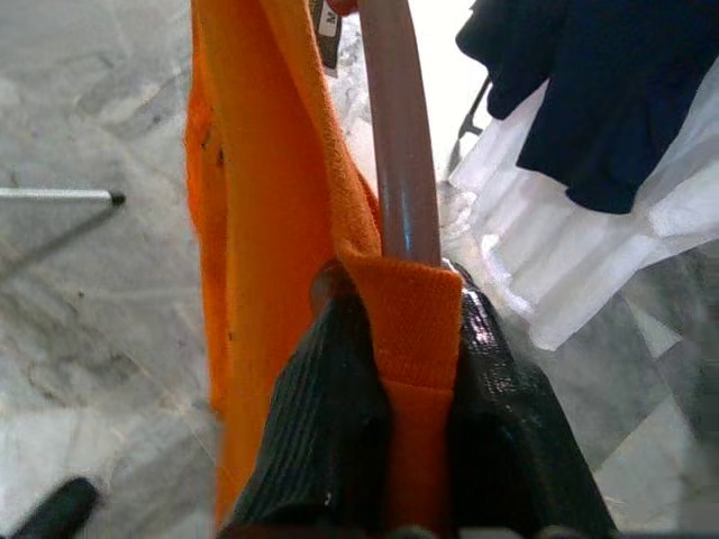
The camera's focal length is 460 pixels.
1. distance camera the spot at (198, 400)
75 centimetres
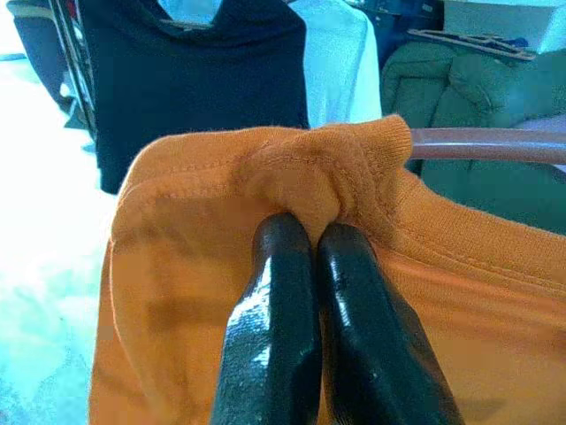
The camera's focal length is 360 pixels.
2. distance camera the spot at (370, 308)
6 centimetres
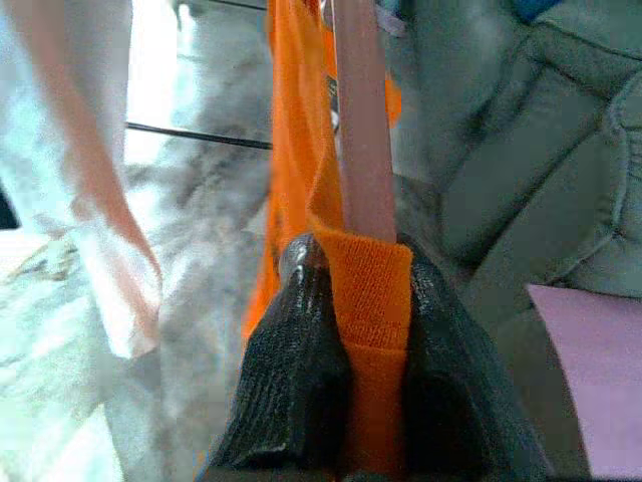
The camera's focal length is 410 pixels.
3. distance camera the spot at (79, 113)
33 centimetres
